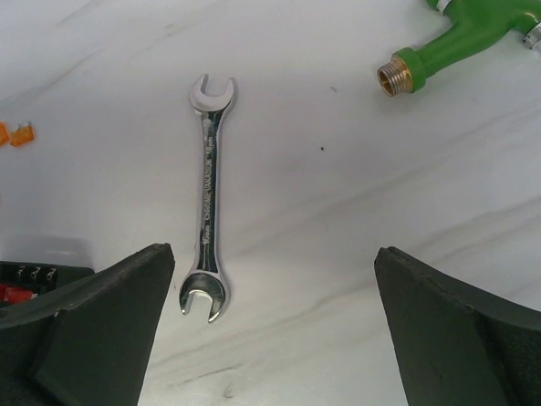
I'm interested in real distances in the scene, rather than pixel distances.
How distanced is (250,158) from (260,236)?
5.5 cm

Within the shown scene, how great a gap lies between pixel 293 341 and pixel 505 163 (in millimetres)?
167

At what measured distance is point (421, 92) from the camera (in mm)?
231

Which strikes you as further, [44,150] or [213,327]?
[44,150]

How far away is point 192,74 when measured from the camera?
0.27 m

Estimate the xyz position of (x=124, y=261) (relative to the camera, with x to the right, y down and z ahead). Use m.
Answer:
(-0.049, 0.019, 0.120)

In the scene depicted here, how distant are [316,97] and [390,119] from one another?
0.05 meters

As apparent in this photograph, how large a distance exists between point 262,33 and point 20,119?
0.21 metres

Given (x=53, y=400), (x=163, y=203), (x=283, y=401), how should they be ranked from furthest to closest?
(x=163, y=203) > (x=283, y=401) > (x=53, y=400)

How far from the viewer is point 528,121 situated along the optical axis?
213mm

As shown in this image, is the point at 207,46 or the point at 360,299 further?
the point at 207,46

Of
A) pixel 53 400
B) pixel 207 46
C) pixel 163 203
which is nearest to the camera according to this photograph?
pixel 53 400

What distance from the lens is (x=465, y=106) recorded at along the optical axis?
0.22m

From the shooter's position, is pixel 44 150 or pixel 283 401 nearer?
pixel 283 401

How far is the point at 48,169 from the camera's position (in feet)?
0.93

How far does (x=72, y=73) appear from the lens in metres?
0.30

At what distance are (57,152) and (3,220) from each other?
2.65 inches

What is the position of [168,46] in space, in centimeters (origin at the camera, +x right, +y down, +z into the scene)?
(-8.0, -12.2, 28.3)

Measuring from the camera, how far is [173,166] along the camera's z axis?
25.9cm

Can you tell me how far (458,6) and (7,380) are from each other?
0.27 metres

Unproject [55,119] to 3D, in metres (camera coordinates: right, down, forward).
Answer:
(-0.173, -0.068, 0.293)

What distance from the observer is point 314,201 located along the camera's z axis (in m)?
0.23

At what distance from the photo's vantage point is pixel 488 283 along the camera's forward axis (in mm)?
198
